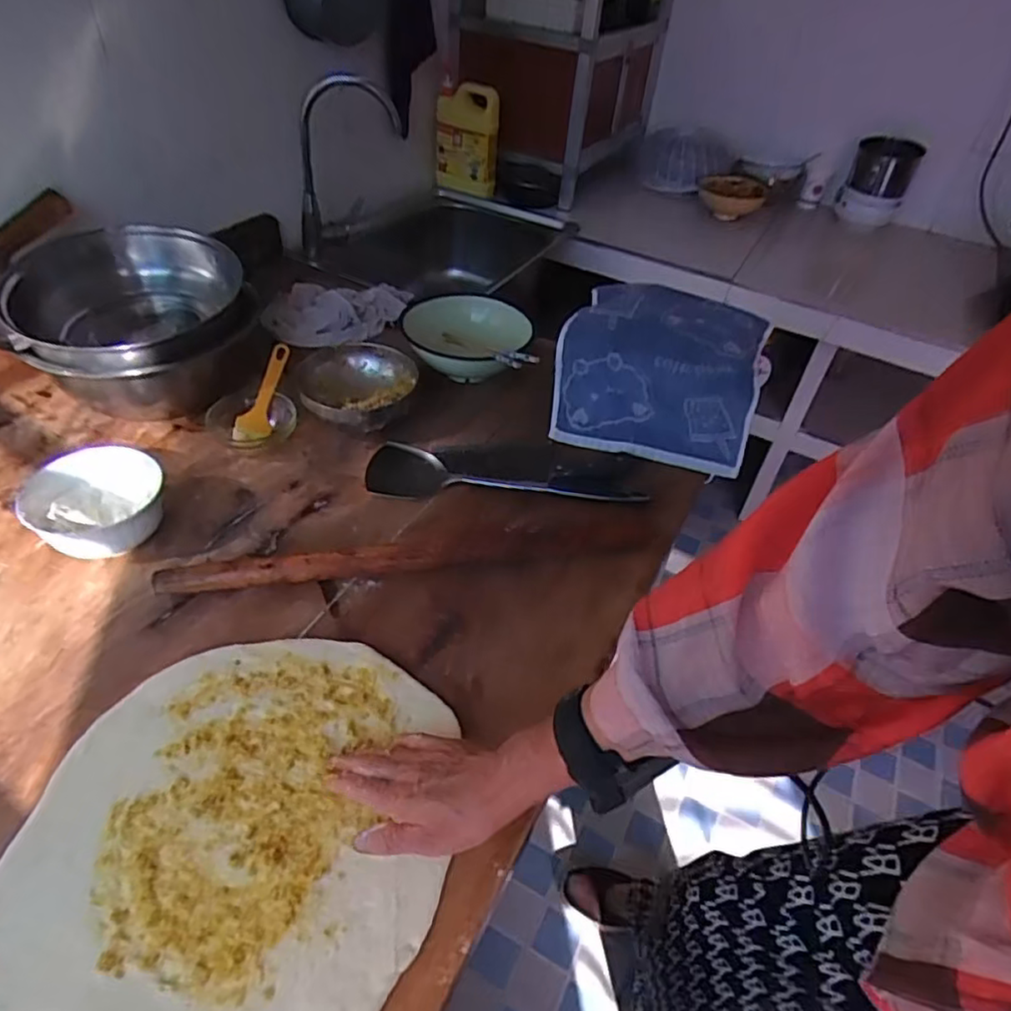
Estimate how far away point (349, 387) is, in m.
0.783
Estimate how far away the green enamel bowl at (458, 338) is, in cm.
89.7
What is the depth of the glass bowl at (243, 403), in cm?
78.3
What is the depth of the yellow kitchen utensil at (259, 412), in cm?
79.4
